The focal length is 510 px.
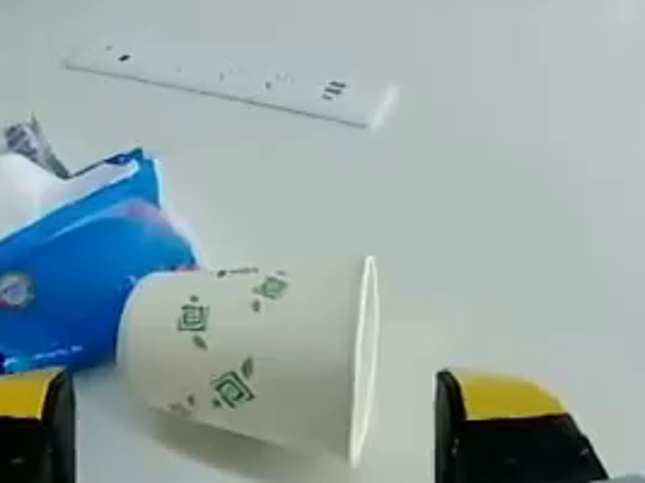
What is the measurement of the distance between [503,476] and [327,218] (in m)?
0.21

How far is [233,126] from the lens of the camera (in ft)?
1.14

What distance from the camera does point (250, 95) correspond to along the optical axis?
1.226ft

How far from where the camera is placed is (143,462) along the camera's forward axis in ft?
0.61

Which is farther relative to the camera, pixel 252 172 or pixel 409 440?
pixel 252 172

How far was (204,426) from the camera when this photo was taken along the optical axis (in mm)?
200

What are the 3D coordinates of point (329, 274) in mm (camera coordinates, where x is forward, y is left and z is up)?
(169, -3, -11)

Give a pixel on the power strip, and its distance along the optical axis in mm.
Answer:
(237, 80), 390 mm

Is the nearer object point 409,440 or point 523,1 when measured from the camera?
point 409,440

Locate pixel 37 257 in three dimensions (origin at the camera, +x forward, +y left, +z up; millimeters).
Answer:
(202, 124, -11)

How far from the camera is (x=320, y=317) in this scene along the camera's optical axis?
15.7 centimetres

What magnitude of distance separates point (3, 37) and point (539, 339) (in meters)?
0.62

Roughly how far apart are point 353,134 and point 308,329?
0.21 meters

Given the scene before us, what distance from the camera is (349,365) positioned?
0.492 feet

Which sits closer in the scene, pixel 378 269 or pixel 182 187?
pixel 378 269

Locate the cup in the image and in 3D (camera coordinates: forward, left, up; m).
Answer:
[250,348], at (0.160, 0.022, -0.034)

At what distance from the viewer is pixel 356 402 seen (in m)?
0.15

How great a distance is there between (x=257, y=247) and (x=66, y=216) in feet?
0.33

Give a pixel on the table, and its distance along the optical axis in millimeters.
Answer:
[636, 187], 296 millimeters

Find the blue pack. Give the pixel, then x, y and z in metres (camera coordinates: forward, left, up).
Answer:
(32, 276), at (0.203, 0.127, -0.020)

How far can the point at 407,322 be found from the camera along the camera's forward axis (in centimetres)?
23.6
